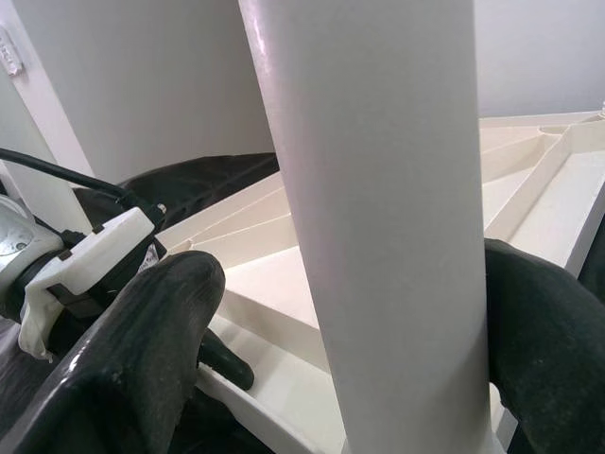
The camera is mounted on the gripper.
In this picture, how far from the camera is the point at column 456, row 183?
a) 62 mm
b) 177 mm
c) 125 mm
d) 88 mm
a

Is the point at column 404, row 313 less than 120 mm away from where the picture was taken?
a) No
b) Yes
b

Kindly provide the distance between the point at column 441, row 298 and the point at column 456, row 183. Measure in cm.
1.9 cm.

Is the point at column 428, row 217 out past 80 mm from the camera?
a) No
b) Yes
a

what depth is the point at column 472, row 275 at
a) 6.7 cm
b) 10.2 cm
a

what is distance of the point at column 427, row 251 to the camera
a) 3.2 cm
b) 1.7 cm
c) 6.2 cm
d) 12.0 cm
c

